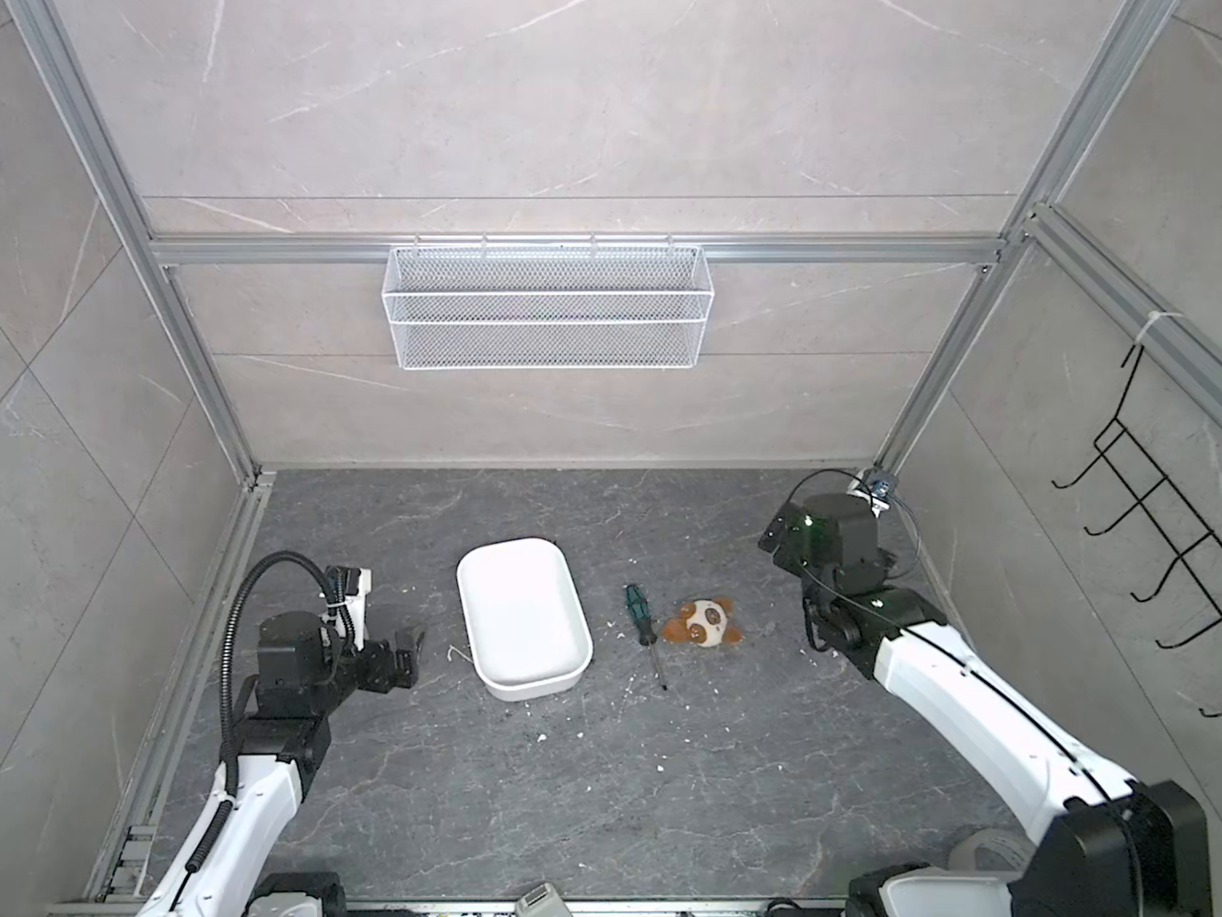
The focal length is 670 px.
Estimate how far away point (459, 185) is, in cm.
87.8
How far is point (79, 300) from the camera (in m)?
0.822
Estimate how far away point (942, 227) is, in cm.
93.0
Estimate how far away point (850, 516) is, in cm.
61.7
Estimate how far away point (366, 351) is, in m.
1.061
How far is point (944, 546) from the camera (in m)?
1.115
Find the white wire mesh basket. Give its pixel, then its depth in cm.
(440, 313), 90.0 cm
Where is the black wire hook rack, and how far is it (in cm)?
(1122, 445), 77.8 cm
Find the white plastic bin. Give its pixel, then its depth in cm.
(529, 630), 101.3 cm
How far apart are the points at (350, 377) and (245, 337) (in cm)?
16.7
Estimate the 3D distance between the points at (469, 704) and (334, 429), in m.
0.561
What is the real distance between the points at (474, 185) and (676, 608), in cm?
65.9
